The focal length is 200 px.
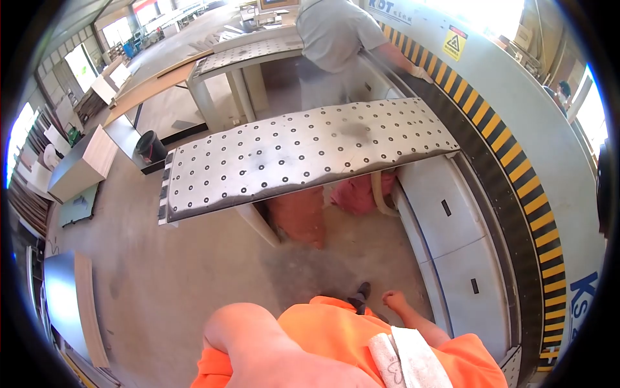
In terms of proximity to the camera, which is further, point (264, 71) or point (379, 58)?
point (264, 71)

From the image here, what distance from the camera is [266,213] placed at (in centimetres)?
127.2

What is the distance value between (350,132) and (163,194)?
2.863 feet

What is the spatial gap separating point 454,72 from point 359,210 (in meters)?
1.28

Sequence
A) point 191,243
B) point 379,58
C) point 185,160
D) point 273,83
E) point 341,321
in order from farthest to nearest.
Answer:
point 273,83, point 191,243, point 379,58, point 185,160, point 341,321

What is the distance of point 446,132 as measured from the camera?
83.1 centimetres

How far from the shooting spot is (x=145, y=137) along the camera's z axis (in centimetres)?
183.5

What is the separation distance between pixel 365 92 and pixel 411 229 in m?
1.17

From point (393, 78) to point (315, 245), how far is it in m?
1.34

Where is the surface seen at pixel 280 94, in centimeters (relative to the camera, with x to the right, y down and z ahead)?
(-30.6, -92.9, 180.4)

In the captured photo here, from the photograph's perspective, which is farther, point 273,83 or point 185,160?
point 273,83

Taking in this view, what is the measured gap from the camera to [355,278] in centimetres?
135.2

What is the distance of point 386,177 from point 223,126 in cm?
201.8

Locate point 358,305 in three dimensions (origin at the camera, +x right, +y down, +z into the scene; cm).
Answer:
(15.5, 38.2, 55.5)

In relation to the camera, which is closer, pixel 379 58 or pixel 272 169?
pixel 272 169

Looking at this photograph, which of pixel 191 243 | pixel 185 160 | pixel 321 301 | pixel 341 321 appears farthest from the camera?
pixel 191 243

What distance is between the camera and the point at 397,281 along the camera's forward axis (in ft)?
4.37

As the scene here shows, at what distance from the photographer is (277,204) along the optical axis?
106.3 centimetres

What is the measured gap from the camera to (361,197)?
1395 mm

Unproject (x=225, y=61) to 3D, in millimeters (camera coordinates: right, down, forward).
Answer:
(-692, -1028, 1258)

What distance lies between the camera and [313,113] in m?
0.87

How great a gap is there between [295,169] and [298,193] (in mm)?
260

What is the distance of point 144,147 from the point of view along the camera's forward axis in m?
1.85
